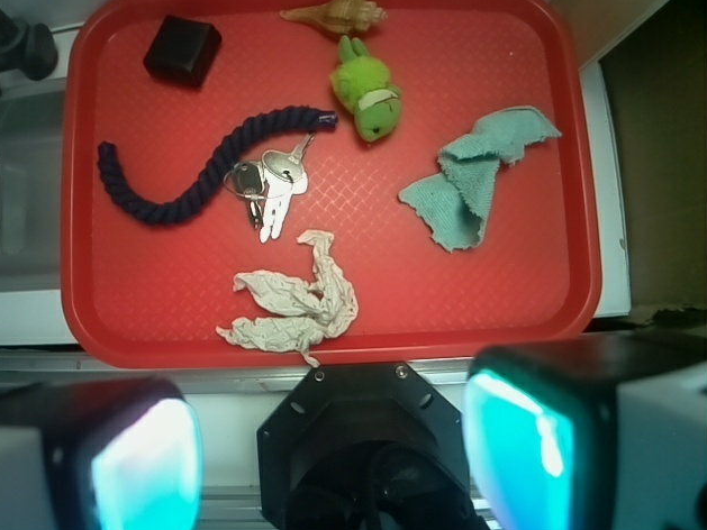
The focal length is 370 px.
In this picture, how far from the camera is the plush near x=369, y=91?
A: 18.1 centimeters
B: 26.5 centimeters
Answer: B
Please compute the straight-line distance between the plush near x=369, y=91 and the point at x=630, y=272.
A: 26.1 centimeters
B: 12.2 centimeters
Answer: A
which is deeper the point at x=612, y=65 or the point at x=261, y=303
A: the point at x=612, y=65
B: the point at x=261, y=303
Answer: A
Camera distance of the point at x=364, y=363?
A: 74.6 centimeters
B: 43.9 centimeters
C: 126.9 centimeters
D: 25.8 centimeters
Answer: D
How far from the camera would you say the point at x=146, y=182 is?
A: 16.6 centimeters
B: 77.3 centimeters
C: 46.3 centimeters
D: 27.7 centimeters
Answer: D
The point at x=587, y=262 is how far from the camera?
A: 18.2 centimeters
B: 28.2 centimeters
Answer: B
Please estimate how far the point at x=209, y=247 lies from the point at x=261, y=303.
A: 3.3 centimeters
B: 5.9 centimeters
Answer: B
